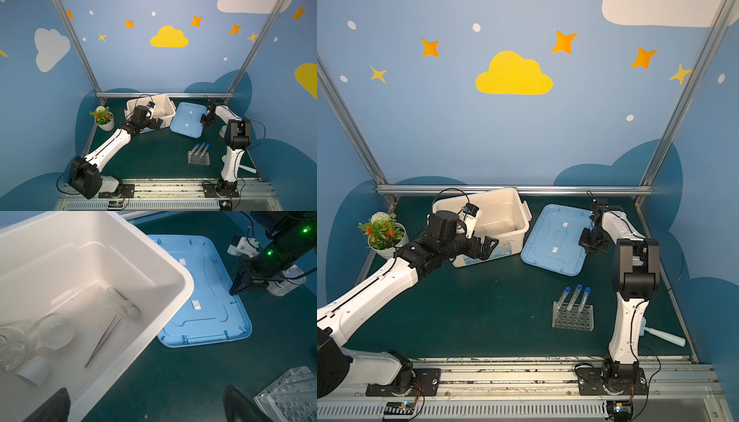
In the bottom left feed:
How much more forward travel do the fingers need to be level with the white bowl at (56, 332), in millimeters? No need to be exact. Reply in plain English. About 196 millimeters, forward only.
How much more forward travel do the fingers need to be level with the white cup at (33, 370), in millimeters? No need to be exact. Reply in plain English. About 125 millimeters, forward only.
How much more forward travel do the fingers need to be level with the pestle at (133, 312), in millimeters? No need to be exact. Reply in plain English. About 242 millimeters, forward only.
